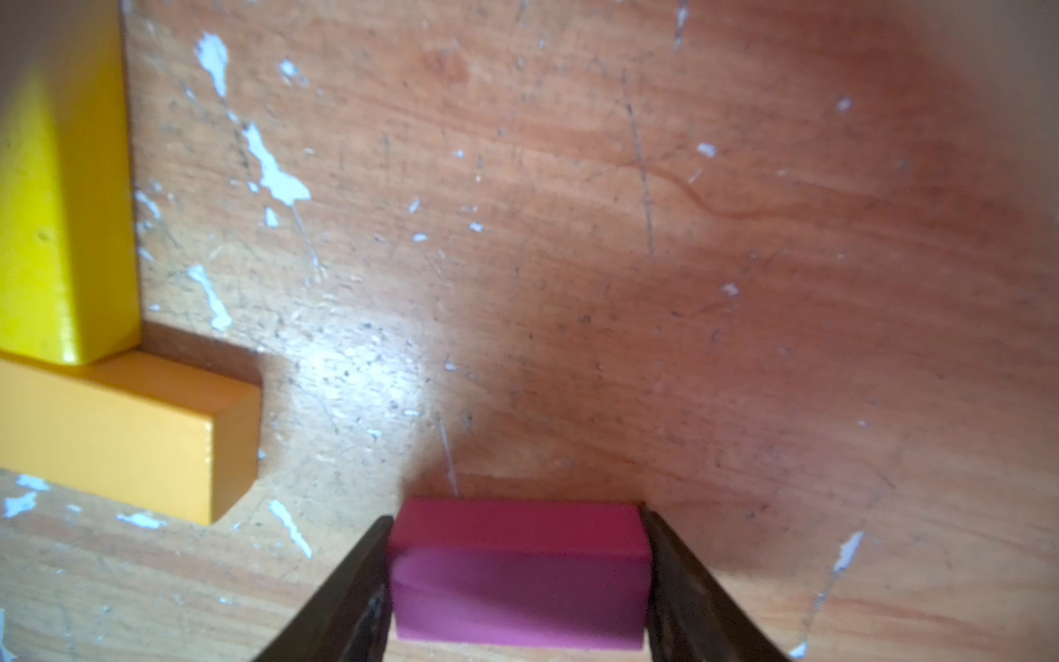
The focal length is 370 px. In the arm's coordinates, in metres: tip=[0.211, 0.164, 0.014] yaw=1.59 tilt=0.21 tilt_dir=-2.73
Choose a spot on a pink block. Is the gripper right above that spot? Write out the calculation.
Pink block: at (509, 573)
Going straight down, the gripper lands at: (520, 535)
Offset right in the image ≈ -0.002 m
Offset up in the image ≈ 0.000 m
Image right, in the arm's axes = (cos(yaw), sin(yaw)) = (cos(1.59), sin(1.59)) = (-0.019, 1.000)
Image up, in the arm's axes = (-sin(yaw), cos(yaw)) = (-1.000, -0.019)
Move = offset right × image right + offset up × image up = -0.002 × (-0.019, 1.000) + 0.000 × (-1.000, -0.019) = (0.000, -0.002) m
Target = tip + move = (0.211, 0.164) + (0.000, -0.002) = (0.211, 0.162) m
Length of the move = √(0.000² + (-0.002)²) = 0.002 m
Lined up (within 0.02 m)? 0.002 < 0.02, so yes
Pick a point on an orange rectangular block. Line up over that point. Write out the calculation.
Orange rectangular block: at (134, 428)
Going straight down, the gripper lands at: (520, 535)
Offset right in the image ≈ -0.084 m
Offset up in the image ≈ 0.031 m
Image right, in the arm's axes = (cos(yaw), sin(yaw)) = (cos(1.59), sin(1.59)) = (-0.019, 1.000)
Image up, in the arm's axes = (-sin(yaw), cos(yaw)) = (-1.000, -0.019)
Move = offset right × image right + offset up × image up = -0.084 × (-0.019, 1.000) + 0.031 × (-1.000, -0.019) = (-0.029, -0.085) m
Target = tip + move = (0.211, 0.164) + (-0.029, -0.085) = (0.182, 0.079) m
Length of the move = √((-0.029)² + (-0.085)²) = 0.090 m
Lined up before moving (within 0.02 m)? 0.090 ≥ 0.02, so no
